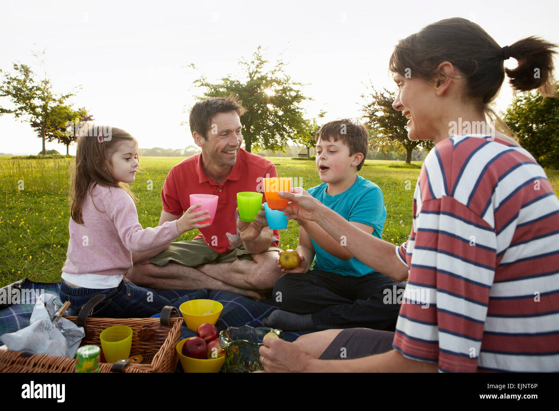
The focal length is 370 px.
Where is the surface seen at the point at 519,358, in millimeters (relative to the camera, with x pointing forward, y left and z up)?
(1287, -842, -537)

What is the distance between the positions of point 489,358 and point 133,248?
8.07 feet

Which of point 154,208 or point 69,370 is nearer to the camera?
point 69,370

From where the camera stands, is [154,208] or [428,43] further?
[154,208]

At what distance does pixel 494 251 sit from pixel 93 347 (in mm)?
1984

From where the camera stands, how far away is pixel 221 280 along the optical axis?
13.5ft

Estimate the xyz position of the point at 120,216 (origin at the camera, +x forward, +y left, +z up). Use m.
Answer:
(2.96, 1.28, -0.08)

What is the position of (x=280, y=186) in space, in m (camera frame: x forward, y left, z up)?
(2.80, -0.01, 0.14)

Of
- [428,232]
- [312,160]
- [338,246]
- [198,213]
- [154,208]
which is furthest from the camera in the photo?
[312,160]

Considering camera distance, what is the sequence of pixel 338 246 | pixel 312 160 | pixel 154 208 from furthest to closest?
pixel 312 160 > pixel 154 208 > pixel 338 246

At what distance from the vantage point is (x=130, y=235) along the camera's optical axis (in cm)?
289

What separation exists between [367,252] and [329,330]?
57 cm

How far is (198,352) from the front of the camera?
246 cm

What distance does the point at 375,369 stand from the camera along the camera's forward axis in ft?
4.72

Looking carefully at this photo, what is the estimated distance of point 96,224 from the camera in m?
3.03

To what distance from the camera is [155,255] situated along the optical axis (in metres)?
4.18

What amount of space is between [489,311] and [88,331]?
2.59 m

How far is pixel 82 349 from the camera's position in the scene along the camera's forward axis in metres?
1.96

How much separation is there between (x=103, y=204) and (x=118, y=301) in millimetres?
826

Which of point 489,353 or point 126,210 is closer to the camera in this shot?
point 489,353

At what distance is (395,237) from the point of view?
6.80 metres

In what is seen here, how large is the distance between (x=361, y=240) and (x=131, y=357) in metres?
1.82

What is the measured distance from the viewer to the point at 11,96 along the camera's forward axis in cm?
2223
